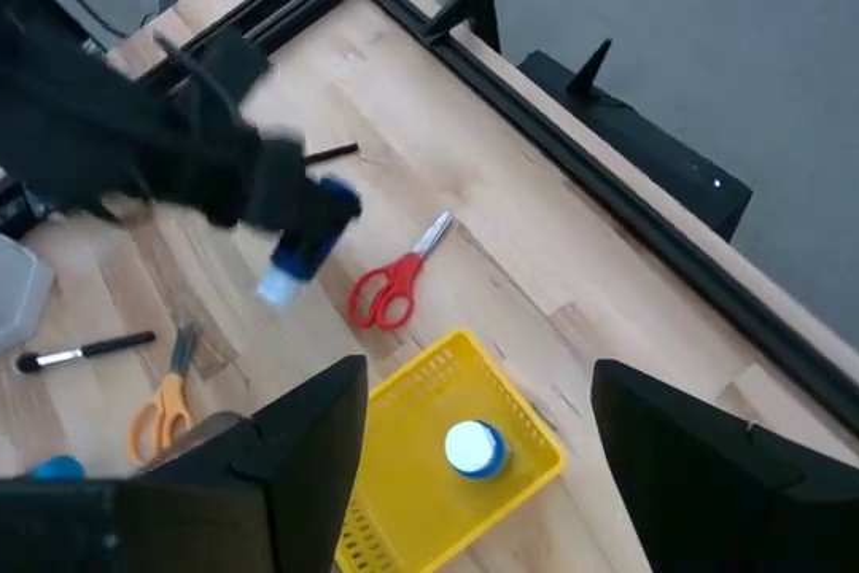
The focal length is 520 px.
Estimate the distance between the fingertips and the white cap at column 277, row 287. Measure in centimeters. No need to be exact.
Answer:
Estimated at 28 cm.
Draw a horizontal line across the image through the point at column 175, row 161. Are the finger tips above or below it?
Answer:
The finger tips appear below the point at column 175, row 161 in the image.
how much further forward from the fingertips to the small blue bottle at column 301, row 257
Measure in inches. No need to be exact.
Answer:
10 in.
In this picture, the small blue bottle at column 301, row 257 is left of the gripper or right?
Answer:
Left, I think.
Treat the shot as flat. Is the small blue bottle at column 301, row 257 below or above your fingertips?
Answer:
In the shot, the small blue bottle at column 301, row 257 is above the fingertips.
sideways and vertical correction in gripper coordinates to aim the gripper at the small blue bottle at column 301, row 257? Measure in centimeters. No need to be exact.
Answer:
Move 10 cm left and 5 cm down.
